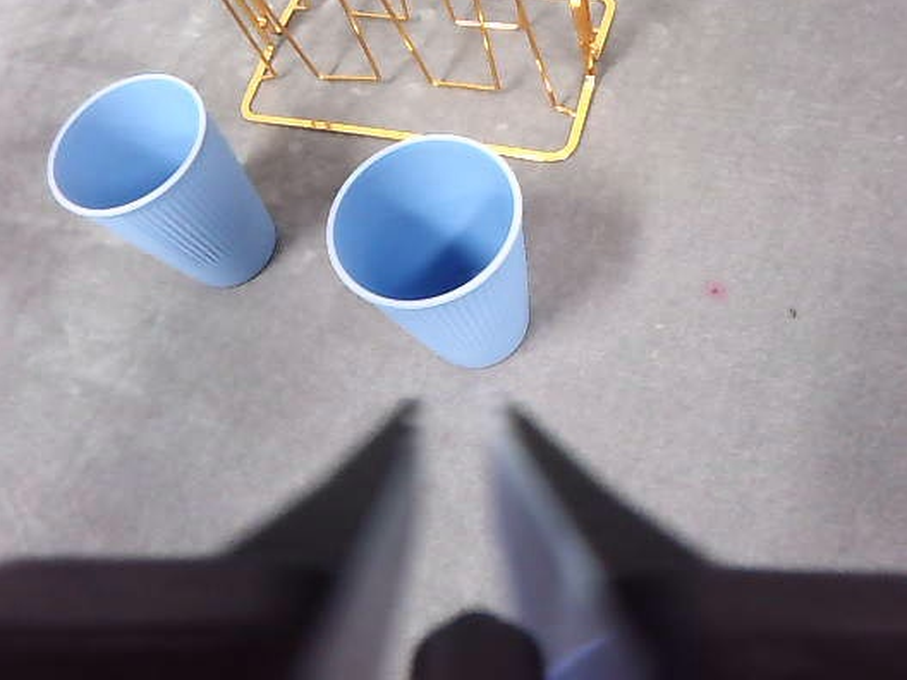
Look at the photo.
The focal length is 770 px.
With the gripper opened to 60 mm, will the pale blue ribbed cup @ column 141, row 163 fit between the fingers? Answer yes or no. No.
